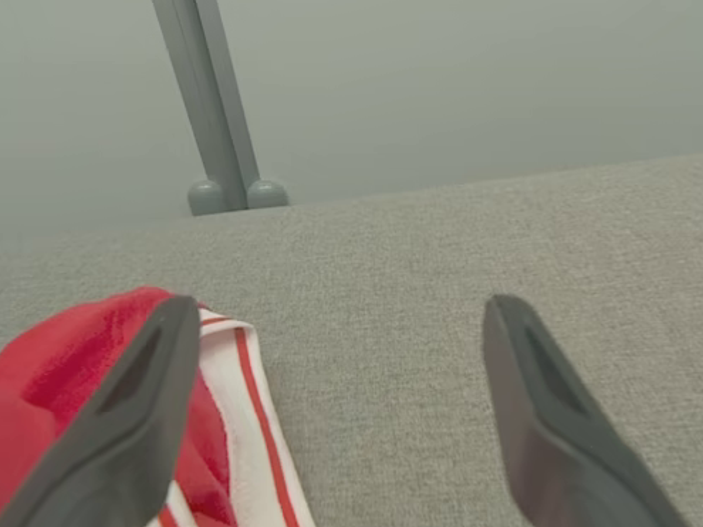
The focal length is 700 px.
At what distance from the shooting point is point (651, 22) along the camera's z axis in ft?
1.991

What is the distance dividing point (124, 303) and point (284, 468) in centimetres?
7.7

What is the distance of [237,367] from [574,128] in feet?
1.710

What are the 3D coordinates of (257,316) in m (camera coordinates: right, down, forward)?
(-0.040, 0.021, 0.291)

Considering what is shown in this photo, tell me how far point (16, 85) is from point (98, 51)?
0.096m

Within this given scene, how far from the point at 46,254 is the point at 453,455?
269 mm

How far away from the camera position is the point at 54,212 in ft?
2.460

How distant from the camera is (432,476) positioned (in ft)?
0.685

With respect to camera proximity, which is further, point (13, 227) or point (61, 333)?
point (13, 227)

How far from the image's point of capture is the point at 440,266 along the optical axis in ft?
1.013

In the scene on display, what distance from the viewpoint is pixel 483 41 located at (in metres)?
0.622

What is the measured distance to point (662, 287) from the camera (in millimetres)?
274

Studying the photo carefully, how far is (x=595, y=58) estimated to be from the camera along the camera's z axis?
0.627 meters

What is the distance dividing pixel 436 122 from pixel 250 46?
18.7 cm

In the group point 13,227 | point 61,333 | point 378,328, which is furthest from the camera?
point 13,227

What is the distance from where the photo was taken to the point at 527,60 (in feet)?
2.065

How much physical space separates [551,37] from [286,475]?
0.522 meters

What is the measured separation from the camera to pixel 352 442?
22.4 centimetres

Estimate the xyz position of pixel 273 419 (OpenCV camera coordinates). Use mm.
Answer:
(-25, 49, 223)

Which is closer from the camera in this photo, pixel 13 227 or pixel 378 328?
pixel 378 328

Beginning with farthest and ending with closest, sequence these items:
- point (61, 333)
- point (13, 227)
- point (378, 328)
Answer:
point (13, 227) → point (378, 328) → point (61, 333)

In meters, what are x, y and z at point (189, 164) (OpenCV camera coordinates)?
(-0.169, -0.103, 0.715)
